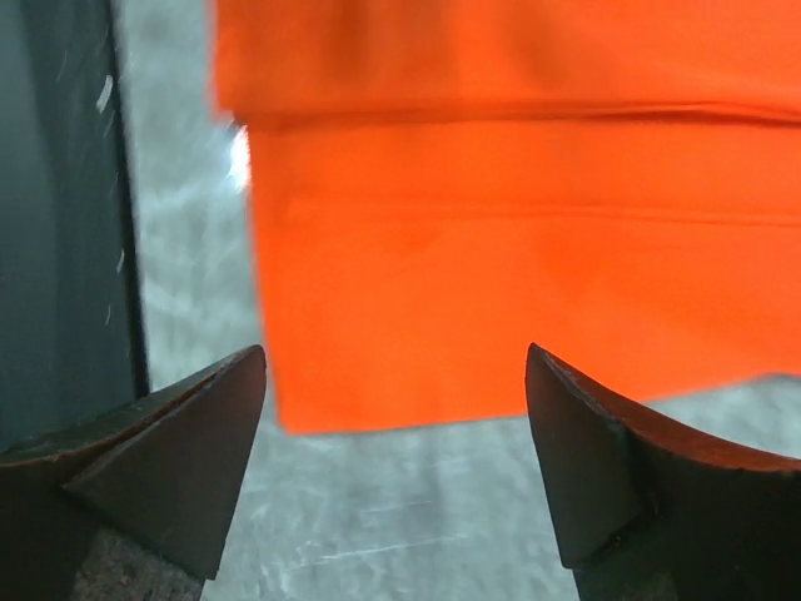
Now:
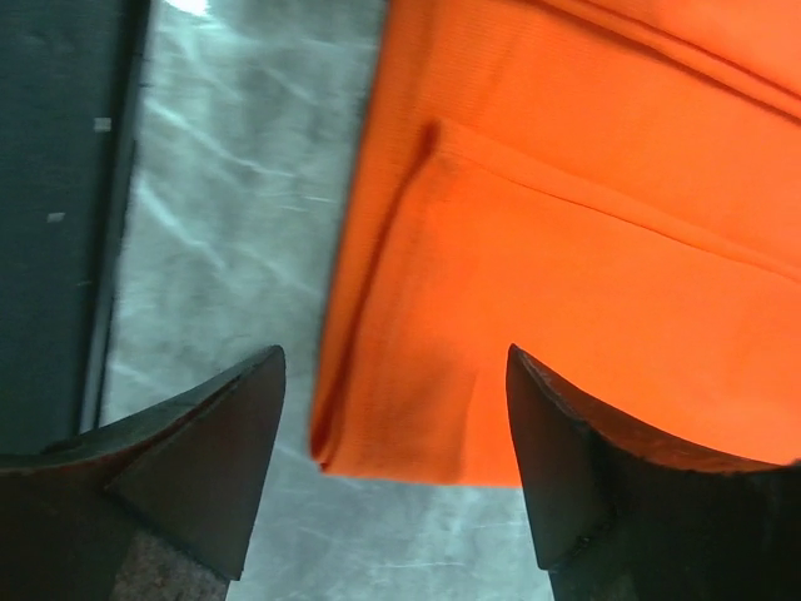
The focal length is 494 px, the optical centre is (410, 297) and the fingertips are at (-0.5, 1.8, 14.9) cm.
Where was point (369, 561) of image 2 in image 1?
[356, 507]
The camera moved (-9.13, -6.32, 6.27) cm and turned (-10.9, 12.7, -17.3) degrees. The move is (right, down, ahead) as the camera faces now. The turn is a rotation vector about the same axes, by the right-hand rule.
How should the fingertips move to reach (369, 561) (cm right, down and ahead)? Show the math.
Match in image 1: (356, 507)
Lens distortion: small
Without the rotation = (356, 507) rotated by (10.9, -12.7, 17.3) degrees = (201, 372)
Shift in y = 372 - 561 = -189 px
Pixels from centre = 372 - 297 = 75 px
Depth = (focal length * move down - pixels from centre * move ahead) / shift = (494 * (-6.32) - 75 * 6.27) / (-189) = (-3122.08 - 470.25) / (-189) = -3592.33 / (-189) = 19.0 cm
Right of the camera = (x - centre x) * depth / focal length = (369 - 410) * 19.0 / 494 = -1.6 cm
Down from the camera = (y - centre y) * depth / focal length = (561 - 297) * 19.0 / 494 = 10.2 cm
From the fingertips = (right, down, depth) - fingertips = (-1.6, 10.2, 19.0) - (-0.5, 1.8, 14.9) = (-1.1, 8.4, 4.1) cm
Would closing now pinch that exact spot? no
